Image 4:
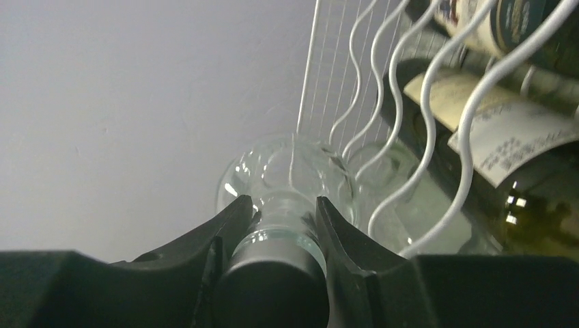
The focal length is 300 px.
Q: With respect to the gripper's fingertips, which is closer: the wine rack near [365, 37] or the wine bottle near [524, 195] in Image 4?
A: The wine bottle
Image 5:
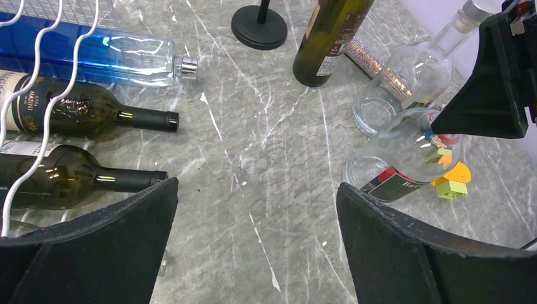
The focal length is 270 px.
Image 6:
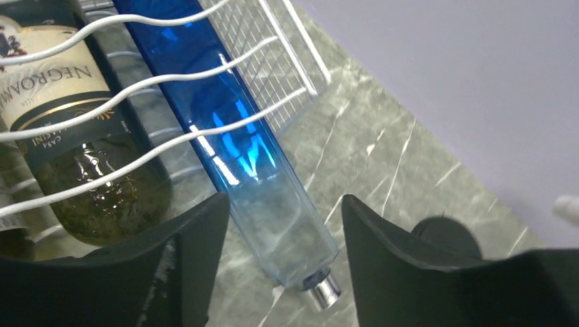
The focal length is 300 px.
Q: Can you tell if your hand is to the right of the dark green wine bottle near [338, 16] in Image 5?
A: No
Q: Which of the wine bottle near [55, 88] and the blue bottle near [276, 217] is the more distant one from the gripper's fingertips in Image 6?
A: The wine bottle
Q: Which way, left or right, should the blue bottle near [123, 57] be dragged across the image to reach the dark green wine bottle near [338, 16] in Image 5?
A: Right
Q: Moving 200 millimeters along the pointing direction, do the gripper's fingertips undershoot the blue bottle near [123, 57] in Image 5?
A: Yes
